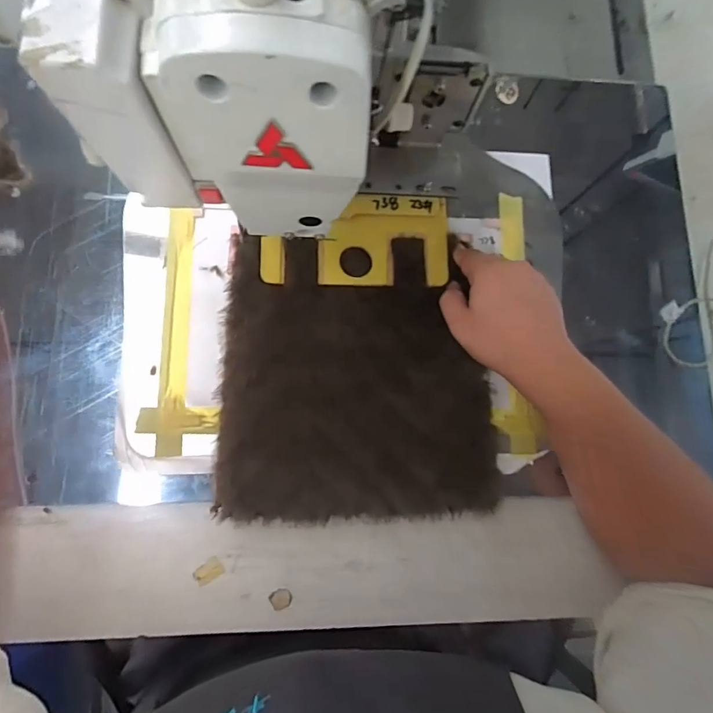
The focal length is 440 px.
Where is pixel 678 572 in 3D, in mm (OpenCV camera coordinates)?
(257, 172, 352)

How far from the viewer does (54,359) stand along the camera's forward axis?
0.41 m

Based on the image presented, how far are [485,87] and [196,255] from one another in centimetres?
30.4

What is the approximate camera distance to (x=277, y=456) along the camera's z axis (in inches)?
15.39

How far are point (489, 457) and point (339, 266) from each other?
0.746ft

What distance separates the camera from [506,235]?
0.46 metres

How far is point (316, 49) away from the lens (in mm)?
187

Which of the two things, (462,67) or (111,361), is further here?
(111,361)

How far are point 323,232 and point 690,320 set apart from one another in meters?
0.40

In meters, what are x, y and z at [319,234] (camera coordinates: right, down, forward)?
(-0.030, -0.098, 0.352)

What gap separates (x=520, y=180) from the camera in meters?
0.47

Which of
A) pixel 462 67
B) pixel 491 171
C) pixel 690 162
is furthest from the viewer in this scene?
pixel 690 162

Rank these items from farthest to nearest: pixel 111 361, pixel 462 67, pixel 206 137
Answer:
pixel 111 361 → pixel 462 67 → pixel 206 137

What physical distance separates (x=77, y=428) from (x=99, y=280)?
13.9 centimetres

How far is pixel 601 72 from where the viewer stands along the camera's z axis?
0.52 m

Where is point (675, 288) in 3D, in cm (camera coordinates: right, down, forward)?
(33.4, -7.2, 46.0)

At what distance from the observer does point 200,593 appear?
0.40m

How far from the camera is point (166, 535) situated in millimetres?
400

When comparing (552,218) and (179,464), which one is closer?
(179,464)

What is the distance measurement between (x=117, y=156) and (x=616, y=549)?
475 millimetres

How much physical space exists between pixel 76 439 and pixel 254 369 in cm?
16.9

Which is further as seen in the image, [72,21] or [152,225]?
[152,225]

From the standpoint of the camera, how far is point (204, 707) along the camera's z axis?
0.965 feet
